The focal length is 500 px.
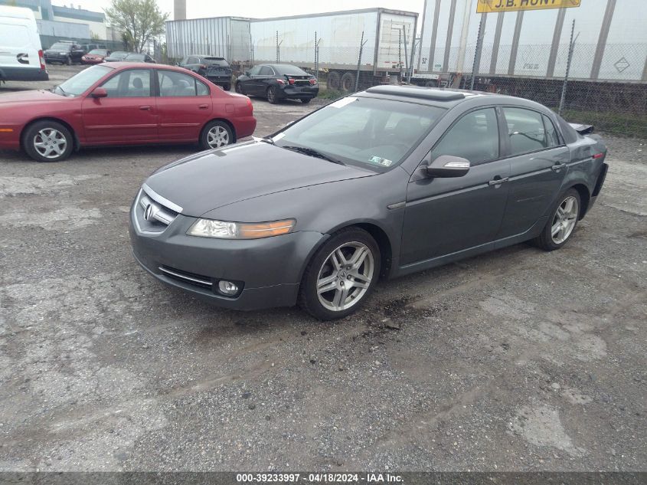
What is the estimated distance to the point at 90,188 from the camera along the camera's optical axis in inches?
255

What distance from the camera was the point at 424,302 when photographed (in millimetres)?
4016

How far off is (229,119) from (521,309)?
654cm

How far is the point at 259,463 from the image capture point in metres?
2.34

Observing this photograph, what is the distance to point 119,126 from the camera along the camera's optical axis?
25.7 feet

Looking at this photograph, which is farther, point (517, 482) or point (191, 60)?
point (191, 60)

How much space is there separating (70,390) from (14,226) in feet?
9.71

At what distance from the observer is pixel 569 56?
12.9m

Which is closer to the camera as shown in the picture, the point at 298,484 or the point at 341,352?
the point at 298,484

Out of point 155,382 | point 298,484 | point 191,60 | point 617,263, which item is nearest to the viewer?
point 298,484

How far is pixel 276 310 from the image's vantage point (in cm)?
372

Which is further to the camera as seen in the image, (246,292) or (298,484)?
(246,292)

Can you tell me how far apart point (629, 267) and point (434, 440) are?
3.54 m

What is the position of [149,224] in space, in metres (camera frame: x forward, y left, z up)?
(3.49, 1.20, 0.13)

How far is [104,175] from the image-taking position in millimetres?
7105

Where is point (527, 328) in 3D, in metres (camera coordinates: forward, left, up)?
(3.72, -1.51, -0.63)

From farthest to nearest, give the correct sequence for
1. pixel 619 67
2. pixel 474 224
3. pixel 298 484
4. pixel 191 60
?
pixel 191 60
pixel 619 67
pixel 474 224
pixel 298 484

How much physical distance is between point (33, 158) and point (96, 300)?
4909 mm

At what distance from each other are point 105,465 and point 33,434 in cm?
45

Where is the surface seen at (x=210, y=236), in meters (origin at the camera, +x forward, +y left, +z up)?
(3.16, 0.71, 0.04)

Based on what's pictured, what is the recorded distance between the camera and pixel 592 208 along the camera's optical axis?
699 cm

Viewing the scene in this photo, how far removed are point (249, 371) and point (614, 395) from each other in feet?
7.14

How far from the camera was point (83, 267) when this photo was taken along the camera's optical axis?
4.19 metres
